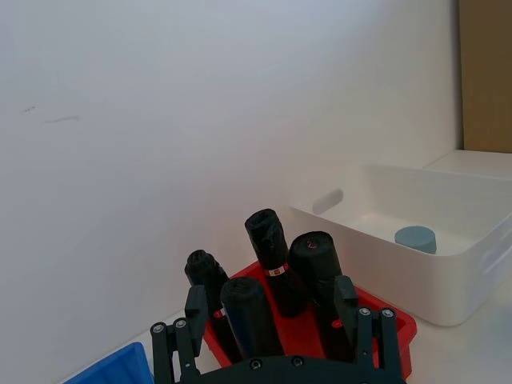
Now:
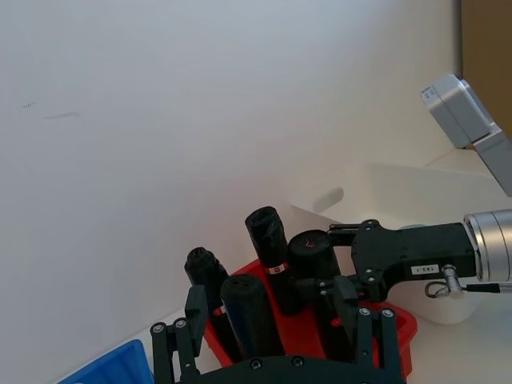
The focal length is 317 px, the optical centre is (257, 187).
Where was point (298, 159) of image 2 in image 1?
[298, 161]
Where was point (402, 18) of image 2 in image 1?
[400, 20]
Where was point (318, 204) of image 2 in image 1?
[317, 206]
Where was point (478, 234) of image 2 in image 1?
moved
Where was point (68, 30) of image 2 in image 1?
[68, 34]
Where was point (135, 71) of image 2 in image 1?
[135, 75]
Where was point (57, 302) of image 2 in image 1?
[57, 305]
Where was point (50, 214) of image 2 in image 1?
[50, 218]
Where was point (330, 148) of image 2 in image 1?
[330, 150]
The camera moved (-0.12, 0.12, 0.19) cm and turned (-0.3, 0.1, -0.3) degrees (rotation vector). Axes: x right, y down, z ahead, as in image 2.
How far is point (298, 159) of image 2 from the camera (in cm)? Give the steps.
Match in image 1: (298, 161)
Lens distortion: small
Corrected for the turn = (298, 161) rotated by (0.3, -0.1, 0.3) degrees = (298, 160)
Parallax in y = 160 - 159 = 1 px, too small to triangulate
Estimated depth ~ 60.5 cm
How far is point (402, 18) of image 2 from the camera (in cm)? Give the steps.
Match in image 1: (400, 20)
Lens distortion: small
Corrected for the turn = (400, 20) rotated by (0.3, -0.1, 0.3) degrees = (401, 19)
Parallax in x = 401 - 402 = -1 px, too small to triangulate
Estimated depth ~ 67.0 cm
